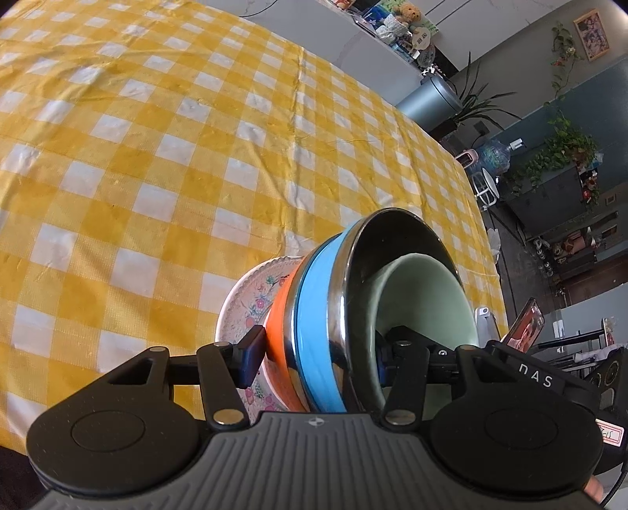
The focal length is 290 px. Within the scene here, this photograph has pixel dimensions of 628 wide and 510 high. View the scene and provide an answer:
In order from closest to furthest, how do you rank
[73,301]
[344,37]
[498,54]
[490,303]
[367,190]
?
1. [73,301]
2. [367,190]
3. [490,303]
4. [344,37]
5. [498,54]

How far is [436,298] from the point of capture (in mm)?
163

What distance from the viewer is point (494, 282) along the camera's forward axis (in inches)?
21.46

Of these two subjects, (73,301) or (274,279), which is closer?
(73,301)

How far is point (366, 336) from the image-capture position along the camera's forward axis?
10.9 centimetres

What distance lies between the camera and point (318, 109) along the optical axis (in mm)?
363

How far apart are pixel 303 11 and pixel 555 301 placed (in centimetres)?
496.7

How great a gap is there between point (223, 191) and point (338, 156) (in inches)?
6.77

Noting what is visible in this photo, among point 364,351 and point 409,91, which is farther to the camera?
point 409,91

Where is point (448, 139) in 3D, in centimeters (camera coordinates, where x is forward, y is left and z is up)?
(197.1, -103.5, 95.6)

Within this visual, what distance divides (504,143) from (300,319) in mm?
2780

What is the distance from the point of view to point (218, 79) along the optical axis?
273mm

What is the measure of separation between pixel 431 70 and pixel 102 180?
1.891 metres

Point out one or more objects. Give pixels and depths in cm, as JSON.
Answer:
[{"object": "blue-banded steel bowl", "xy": [314, 314], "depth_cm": 11.2}, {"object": "pale green bowl", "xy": [424, 306], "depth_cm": 16.7}, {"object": "floral plate", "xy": [251, 298], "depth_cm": 19.7}, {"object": "orange bowl", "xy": [280, 326], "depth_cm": 12.5}]

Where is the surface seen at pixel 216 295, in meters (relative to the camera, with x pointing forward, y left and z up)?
(0.198, 0.069, -0.024)

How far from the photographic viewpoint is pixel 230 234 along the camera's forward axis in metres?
0.222

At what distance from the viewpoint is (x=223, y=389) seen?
7.2cm

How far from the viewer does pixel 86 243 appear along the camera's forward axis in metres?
0.150
